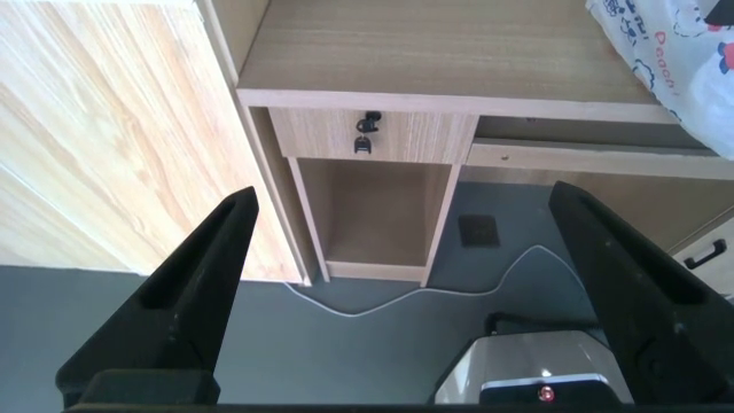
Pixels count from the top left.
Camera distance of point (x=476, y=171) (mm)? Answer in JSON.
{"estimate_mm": 1226}
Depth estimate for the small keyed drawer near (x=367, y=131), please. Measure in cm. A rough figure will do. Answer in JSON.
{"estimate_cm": 51}
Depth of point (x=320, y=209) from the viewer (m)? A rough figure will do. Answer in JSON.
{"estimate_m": 0.87}
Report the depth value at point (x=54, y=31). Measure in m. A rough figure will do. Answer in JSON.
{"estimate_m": 0.43}
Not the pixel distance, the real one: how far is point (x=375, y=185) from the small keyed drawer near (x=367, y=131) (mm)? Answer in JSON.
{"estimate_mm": 598}
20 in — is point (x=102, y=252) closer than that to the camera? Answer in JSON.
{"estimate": false}
